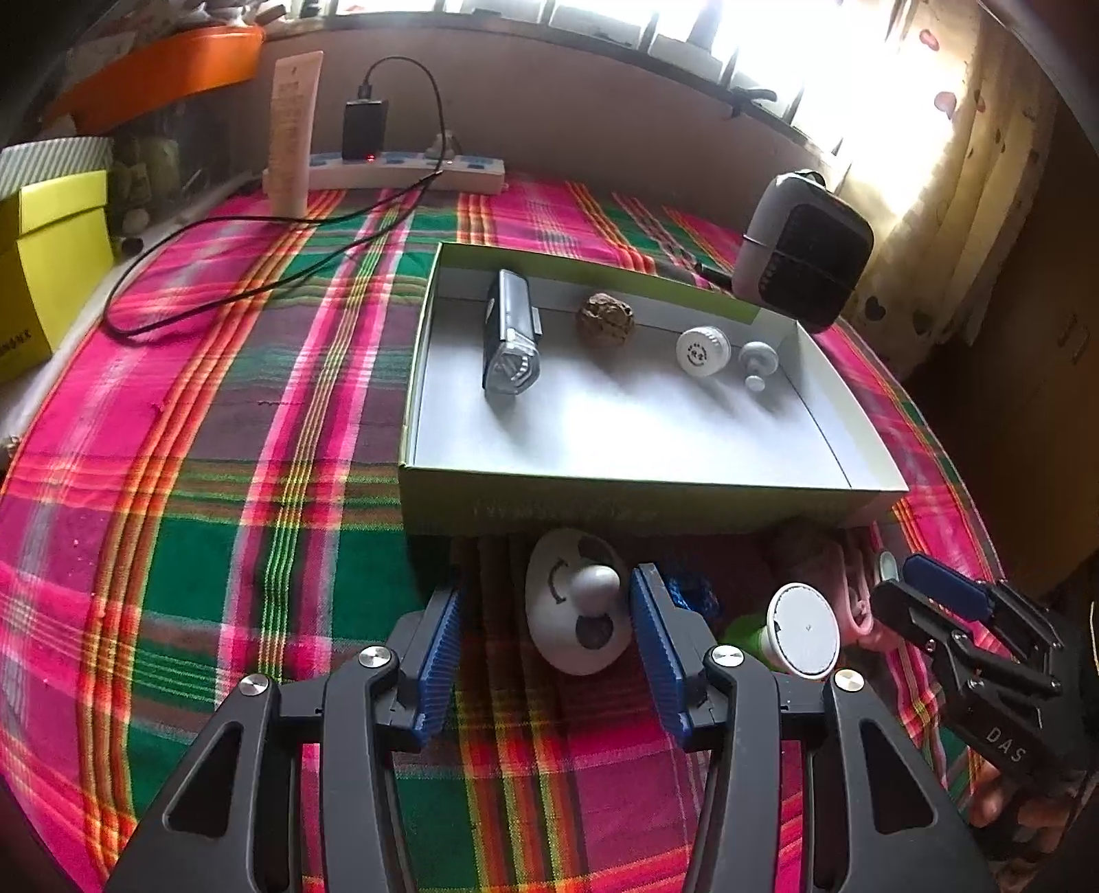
Query: how wide the white knob at pixel x=597, y=584 is?
Result: roughly 0.5 inches
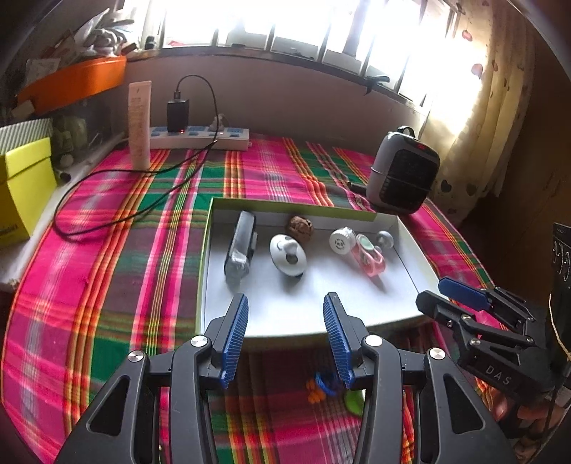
Query: how wide the white cap at pixel x=342, y=240 is?
Result: roughly 1.2 inches
